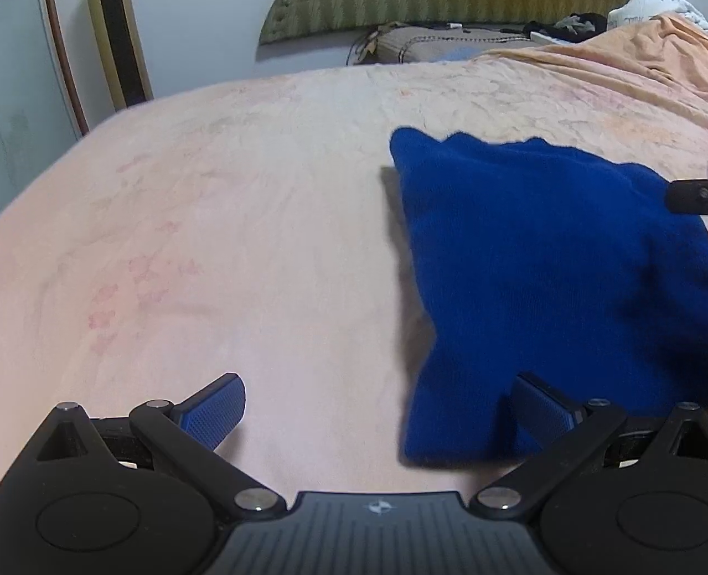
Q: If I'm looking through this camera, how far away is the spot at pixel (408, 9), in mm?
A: 1221 mm.
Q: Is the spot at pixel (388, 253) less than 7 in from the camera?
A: No.
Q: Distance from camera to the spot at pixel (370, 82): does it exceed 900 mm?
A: No.
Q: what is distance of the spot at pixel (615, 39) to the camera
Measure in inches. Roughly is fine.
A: 24 in.
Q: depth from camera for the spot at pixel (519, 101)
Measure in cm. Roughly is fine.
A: 46 cm.
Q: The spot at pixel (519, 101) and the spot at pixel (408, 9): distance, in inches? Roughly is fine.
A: 42 in.
